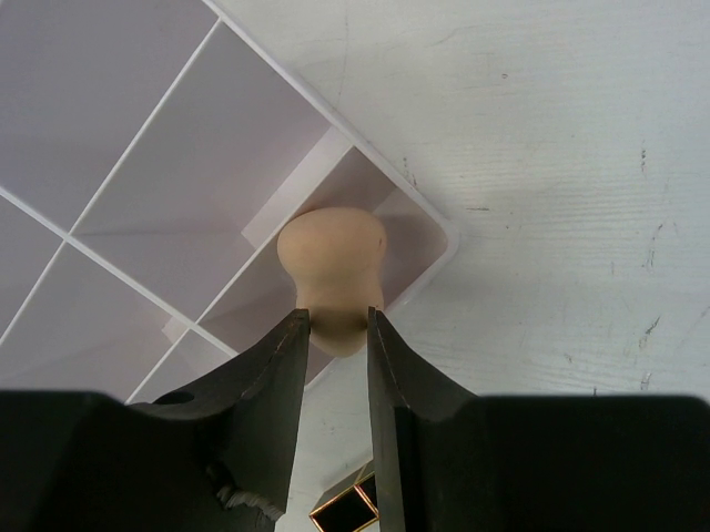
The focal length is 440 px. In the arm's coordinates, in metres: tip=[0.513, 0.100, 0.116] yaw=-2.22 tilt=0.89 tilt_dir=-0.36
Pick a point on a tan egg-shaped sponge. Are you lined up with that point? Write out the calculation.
Tan egg-shaped sponge: pixel (331, 261)
Going straight down, the gripper lands at: (336, 320)
Error right in the image ≈ 0.001 m
Error up in the image ≈ 0.021 m
Image right, in the arm's axes = (cos(yaw), sin(yaw)) = (cos(-2.22), sin(-2.22)) = (-0.605, -0.797)
Image up, in the arm's axes = (-sin(yaw), cos(yaw)) = (0.797, -0.605)
Move = error right × image right + error up × image up = 0.001 × (-0.605, -0.797) + 0.021 × (0.797, -0.605) = (0.016, -0.014) m
Goal = tip + move = (0.513, 0.100) + (0.016, -0.014) = (0.529, 0.086) m
Distance to move = √(0.016² + (-0.014)²) = 0.021 m
Lined up (within 0.02 m)? 0.021 ≥ 0.02, so no
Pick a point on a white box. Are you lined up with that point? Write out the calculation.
White box: pixel (144, 144)
Going straight down, the gripper lands at: (336, 320)
Error right in the image ≈ -0.063 m
Error up in the image ≈ 0.059 m
Image right, in the arm's axes = (cos(yaw), sin(yaw)) = (cos(-2.22), sin(-2.22)) = (-0.605, -0.797)
Image up, in the arm's axes = (-sin(yaw), cos(yaw)) = (0.797, -0.605)
Move = error right × image right + error up × image up = -0.063 × (-0.605, -0.797) + 0.059 × (0.797, -0.605) = (0.085, 0.015) m
Goal = tip + move = (0.513, 0.100) + (0.085, 0.015) = (0.598, 0.115) m
Distance to move = √(0.085² + 0.015²) = 0.086 m
Lined up (within 0.02 m)? 0.086 ≥ 0.02, so no
